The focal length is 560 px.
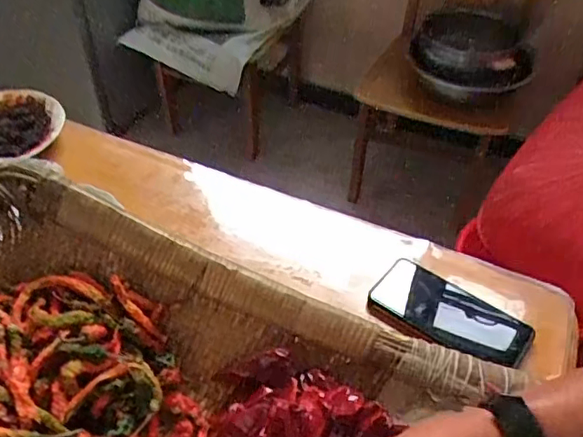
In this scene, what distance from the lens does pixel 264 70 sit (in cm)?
162.6

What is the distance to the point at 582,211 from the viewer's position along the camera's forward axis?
118.9cm

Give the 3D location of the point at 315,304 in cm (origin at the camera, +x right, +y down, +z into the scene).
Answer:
(2.3, 8.2, 53.5)

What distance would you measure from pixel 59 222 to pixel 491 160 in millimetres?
1474

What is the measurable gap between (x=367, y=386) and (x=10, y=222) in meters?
0.393

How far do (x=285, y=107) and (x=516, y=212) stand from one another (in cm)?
80.2

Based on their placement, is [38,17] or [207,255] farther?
[38,17]

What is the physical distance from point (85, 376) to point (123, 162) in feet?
1.227

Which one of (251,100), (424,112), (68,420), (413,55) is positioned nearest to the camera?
(68,420)

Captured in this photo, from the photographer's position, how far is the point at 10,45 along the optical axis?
5.588ft

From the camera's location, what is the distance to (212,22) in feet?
5.161

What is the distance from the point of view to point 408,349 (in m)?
0.530

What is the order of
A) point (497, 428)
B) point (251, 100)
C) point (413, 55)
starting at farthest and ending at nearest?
point (251, 100) > point (413, 55) > point (497, 428)

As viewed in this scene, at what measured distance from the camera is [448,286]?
0.656m

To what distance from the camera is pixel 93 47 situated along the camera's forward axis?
1.649 m

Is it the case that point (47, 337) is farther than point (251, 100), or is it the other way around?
point (251, 100)

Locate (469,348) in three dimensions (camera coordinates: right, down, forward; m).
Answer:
(0.195, 0.142, 0.614)

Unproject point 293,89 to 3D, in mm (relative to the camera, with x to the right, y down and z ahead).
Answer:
(5, -419, 1815)

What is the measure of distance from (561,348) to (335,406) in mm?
296

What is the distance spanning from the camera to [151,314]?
1.770ft

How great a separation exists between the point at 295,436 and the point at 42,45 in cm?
159.4

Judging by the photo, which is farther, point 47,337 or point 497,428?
point 47,337

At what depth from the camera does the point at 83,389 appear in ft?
1.612
